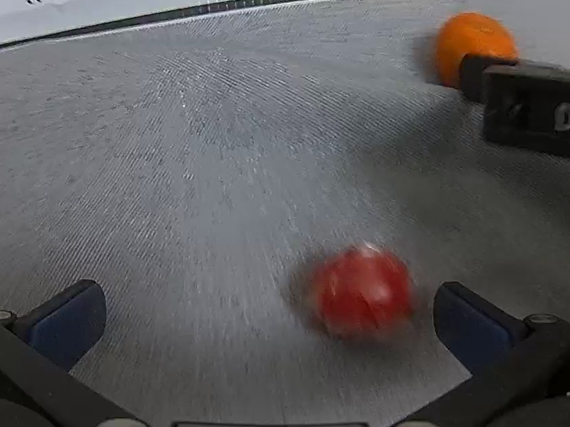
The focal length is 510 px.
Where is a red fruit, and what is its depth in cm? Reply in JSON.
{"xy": [360, 293], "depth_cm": 13.7}
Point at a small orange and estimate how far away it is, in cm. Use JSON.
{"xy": [465, 34], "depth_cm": 19.5}
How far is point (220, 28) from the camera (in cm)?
21.5
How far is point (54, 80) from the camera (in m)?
0.196
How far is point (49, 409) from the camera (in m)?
0.063
